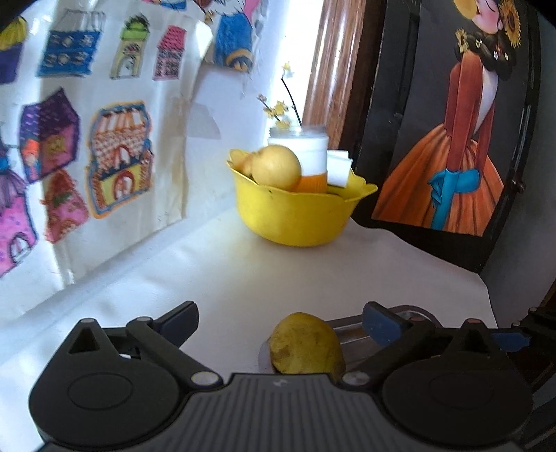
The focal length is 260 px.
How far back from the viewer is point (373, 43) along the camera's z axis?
1.515ft

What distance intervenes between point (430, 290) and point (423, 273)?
0.136 ft

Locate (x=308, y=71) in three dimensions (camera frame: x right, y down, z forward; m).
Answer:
(0.051, -0.297, 0.381)

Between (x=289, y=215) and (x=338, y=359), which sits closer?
(x=338, y=359)

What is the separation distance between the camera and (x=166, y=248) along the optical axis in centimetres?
30.9

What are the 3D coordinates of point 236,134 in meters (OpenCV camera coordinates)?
(-0.068, -0.166, 0.377)

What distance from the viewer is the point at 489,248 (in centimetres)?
88.9

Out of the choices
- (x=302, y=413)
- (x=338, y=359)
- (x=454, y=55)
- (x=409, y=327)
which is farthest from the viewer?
(x=454, y=55)

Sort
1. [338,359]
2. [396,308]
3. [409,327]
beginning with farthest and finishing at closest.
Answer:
1. [396,308]
2. [338,359]
3. [409,327]

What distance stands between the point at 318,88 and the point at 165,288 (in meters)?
0.391

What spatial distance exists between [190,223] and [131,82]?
215 millimetres

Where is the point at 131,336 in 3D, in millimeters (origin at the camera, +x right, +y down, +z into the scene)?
(-54, 35, 79)

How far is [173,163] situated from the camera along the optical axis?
0.908ft

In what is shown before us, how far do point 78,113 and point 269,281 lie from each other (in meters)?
0.263

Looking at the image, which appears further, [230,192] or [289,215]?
[230,192]

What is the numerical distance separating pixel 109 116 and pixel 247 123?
252 mm

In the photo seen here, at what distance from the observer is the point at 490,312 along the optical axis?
0.297 metres

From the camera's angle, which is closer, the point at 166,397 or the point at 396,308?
the point at 166,397

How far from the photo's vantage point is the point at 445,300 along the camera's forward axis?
1.013ft

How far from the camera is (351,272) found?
33.6cm

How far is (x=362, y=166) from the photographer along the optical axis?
640mm

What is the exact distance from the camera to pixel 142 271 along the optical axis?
26.6cm

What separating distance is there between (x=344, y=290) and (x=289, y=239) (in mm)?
98
